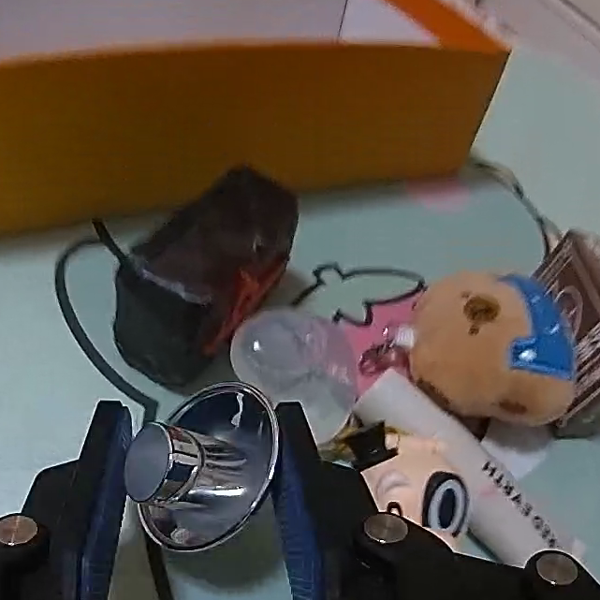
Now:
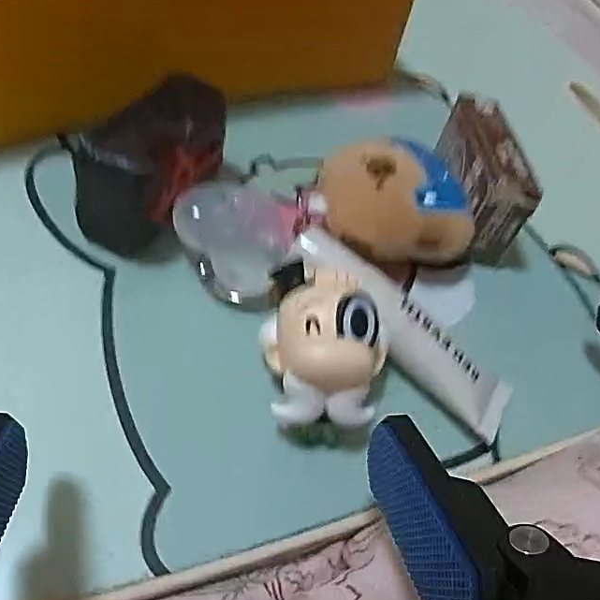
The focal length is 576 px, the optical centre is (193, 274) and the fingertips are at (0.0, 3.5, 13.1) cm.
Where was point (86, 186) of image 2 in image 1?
[130, 302]
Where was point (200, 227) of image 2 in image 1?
[261, 365]
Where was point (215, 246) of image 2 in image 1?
[277, 387]
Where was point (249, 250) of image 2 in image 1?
[316, 394]
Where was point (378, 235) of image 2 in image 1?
[460, 385]
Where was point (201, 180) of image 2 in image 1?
[264, 304]
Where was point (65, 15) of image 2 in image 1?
[112, 84]
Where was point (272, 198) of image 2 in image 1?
[341, 323]
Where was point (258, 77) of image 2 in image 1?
[321, 163]
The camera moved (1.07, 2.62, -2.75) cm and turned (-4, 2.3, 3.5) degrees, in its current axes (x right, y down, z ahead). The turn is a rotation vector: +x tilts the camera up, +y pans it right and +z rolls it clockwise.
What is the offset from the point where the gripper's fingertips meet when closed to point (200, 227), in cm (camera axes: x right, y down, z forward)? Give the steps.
Match in image 1: (261, 365)
Lens distortion: small
Corrected for the turn = (261, 365) rotated by (4, -2.3, -3.5) degrees = (241, 320)
Shift in y = 320 − 227 = 93 px
Pixels from centre = 320 − 274 = 46 px
Depth = (focal length × move down − pixels from centre × move ahead) / shift = (576 × 2.62 − 46 × (-2.75)) / 93 = (1509.12 − (-126.5)) / 93 = 1635.62 / 93 = 17.6 cm
Right of the camera = (x − centre x) × depth / focal length = (200 − 193) × 17.6 / 576 = 0.2 cm
Down from the camera = (y − centre y) × depth / focal length = (227 − 274) × 17.6 / 576 = -1.4 cm
From the fingertips = (right, down, depth) − fingertips = (0.2, -1.4, 17.6) − (0.0, 3.5, 13.1) = (0.2, -4.9, 4.5) cm
Between the fingers? no
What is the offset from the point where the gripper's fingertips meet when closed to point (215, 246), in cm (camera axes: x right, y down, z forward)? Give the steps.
Match in image 1: (277, 387)
Lens distortion: small
Corrected for the turn = (277, 387) rotated by (4, -2.3, -3.5) degrees = (258, 341)
Shift in y = 341 − 246 = 95 px
Pixels from centre = 341 − 274 = 67 px
Depth = (focal length × move down − pixels from centre × move ahead) / shift = (576 × 2.62 − 67 × (-2.75)) / 95 = (1509.12 − (-184.25)) / 95 = 1693.37 / 95 = 17.8 cm
Right of the camera = (x − centre x) × depth / focal length = (215 − 193) × 17.8 / 576 = 0.7 cm
Down from the camera = (y − centre y) × depth / focal length = (246 − 274) × 17.8 / 576 = -0.9 cm
From the fingertips = (right, down, depth) − fingertips = (0.7, -0.9, 17.8) − (0.0, 3.5, 13.1) = (0.7, -4.4, 4.7) cm
Between the fingers? no
